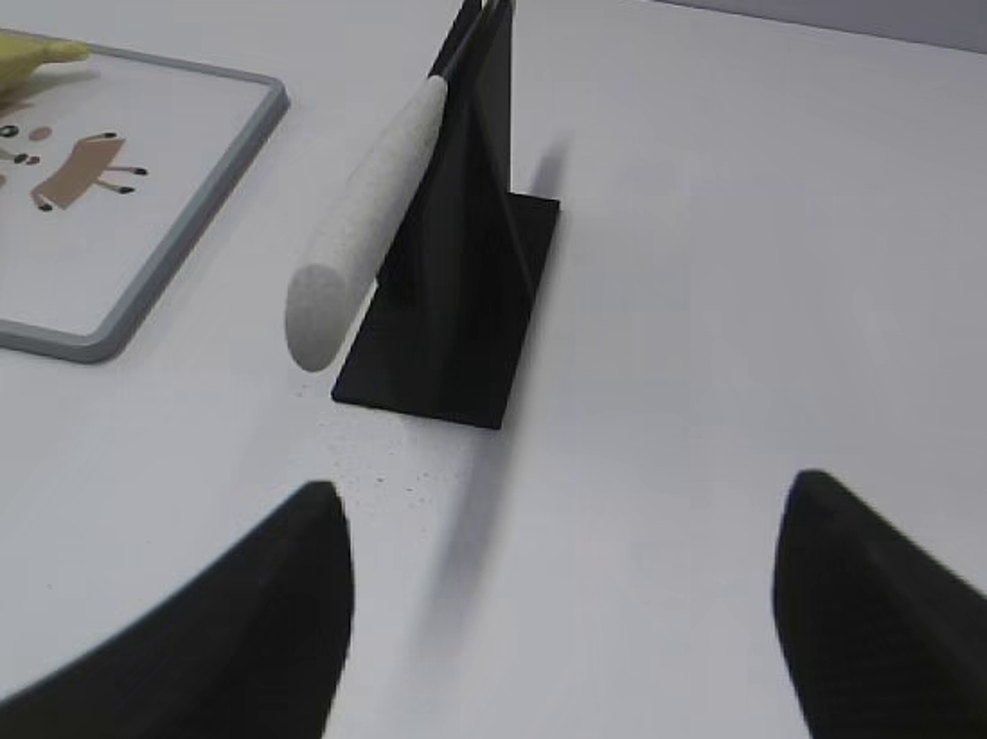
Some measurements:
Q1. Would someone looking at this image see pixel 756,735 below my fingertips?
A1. Yes

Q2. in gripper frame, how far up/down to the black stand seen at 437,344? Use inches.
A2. Down by 3.0 inches

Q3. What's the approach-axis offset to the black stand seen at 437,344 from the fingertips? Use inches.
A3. 9.8 inches

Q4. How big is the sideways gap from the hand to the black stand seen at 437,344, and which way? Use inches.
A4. Left by 2.1 inches

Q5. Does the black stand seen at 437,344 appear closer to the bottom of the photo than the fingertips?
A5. No

